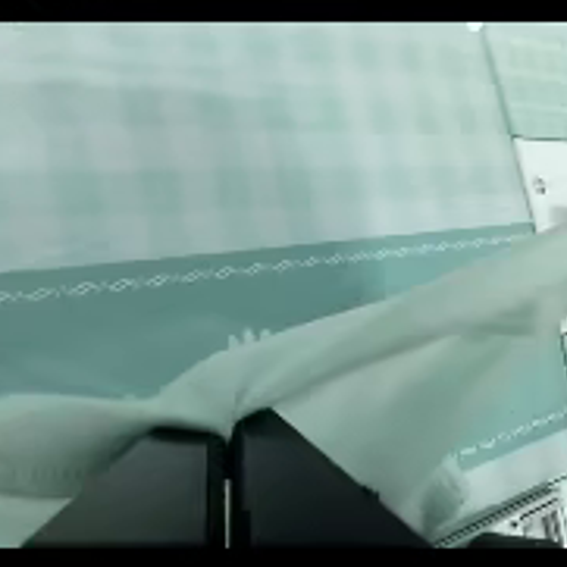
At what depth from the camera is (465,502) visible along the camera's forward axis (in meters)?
0.780

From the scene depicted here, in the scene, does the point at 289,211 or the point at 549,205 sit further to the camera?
the point at 549,205

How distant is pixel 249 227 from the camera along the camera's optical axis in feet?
2.214

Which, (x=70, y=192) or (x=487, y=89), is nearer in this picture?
(x=70, y=192)

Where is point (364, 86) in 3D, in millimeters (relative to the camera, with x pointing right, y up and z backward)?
(85, 208, -804)

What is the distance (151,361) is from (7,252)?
0.454 feet

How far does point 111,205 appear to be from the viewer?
59.4 centimetres

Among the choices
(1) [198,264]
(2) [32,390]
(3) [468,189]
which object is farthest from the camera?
(3) [468,189]

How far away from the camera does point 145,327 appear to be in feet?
1.936

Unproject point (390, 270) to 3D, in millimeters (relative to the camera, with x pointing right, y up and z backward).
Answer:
(108, 13, -778)

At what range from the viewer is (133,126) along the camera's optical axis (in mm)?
623

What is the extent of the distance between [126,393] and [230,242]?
166mm

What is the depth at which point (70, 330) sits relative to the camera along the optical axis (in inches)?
21.63

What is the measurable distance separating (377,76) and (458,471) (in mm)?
425

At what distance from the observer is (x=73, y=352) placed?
1.796 feet

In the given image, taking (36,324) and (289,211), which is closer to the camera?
(36,324)

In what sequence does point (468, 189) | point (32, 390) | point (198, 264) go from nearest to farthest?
point (32, 390)
point (198, 264)
point (468, 189)

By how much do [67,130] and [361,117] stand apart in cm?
32.9

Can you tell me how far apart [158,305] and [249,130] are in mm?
198

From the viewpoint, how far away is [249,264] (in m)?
0.667

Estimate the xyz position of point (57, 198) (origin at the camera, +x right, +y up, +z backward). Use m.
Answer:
(-0.172, 0.065, -0.567)

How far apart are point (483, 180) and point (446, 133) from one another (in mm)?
77

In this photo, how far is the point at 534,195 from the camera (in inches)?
37.48
